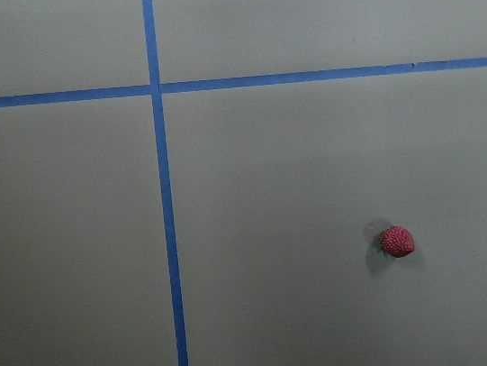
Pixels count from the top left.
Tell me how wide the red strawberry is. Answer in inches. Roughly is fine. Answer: Maybe 1 inch.
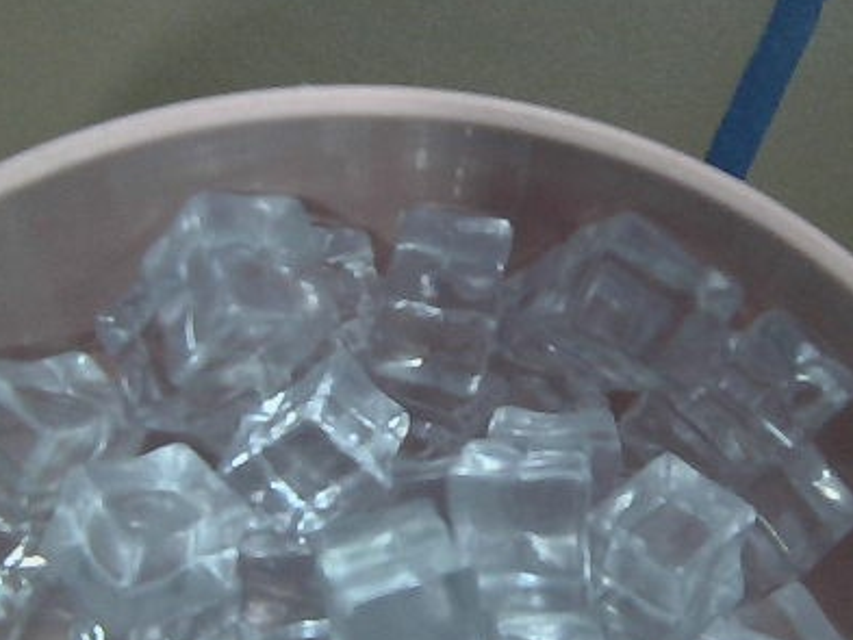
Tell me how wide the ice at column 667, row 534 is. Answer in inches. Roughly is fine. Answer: Maybe 1 inch.
